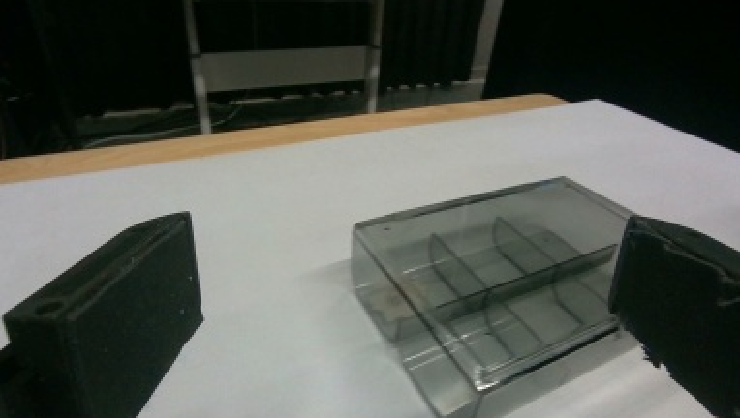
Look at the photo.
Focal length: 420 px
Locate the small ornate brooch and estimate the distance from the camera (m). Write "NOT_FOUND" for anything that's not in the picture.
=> NOT_FOUND
Does the gap between the lens and pixel (x=450, y=134) exceed 1 meter?
=> no
Order pixel (x=328, y=4) and pixel (x=510, y=57) by distance to the camera: which is closest?
=> pixel (x=510, y=57)
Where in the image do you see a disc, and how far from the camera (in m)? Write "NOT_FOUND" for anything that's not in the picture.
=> NOT_FOUND
